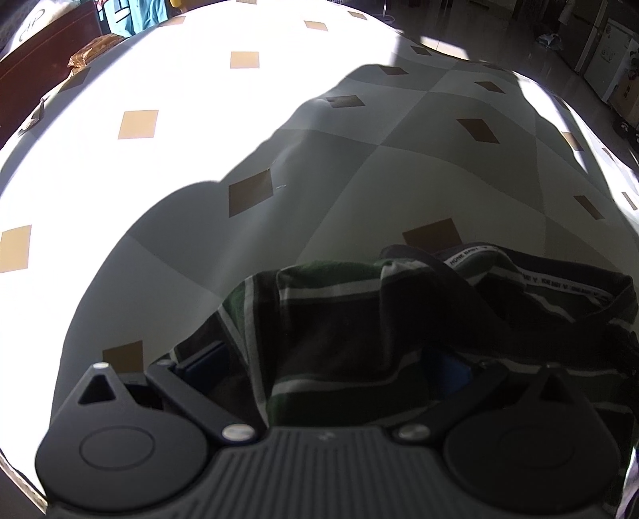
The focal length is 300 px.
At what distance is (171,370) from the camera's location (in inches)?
3.67

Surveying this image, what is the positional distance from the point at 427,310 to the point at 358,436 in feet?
0.28

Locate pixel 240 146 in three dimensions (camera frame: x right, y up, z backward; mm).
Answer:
(-90, 135, -285)

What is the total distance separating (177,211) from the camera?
0.25 m

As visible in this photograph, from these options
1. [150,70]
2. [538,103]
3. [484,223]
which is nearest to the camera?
[484,223]

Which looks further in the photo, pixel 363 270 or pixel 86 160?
pixel 86 160

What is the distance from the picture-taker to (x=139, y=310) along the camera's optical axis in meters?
0.21

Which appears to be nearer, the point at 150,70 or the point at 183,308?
the point at 183,308

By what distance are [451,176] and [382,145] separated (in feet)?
0.24

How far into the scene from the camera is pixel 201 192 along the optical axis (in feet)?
0.84

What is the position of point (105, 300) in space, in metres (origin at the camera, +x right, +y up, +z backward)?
(-0.190, -0.022, -0.204)

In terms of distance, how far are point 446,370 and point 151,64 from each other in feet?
1.49

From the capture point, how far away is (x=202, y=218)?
0.25 metres

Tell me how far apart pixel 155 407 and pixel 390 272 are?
0.378 feet

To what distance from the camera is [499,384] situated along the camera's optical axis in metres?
0.08

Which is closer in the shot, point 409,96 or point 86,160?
point 86,160

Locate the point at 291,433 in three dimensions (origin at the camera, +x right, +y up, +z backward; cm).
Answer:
(-0.8, -3.6, -6.1)

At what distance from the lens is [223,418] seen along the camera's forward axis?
0.07m

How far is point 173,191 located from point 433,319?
0.821 ft

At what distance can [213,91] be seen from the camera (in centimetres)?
29.8

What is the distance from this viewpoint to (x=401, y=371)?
0.420 feet

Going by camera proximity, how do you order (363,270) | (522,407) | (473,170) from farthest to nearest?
(473,170) → (363,270) → (522,407)

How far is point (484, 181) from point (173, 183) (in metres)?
0.29
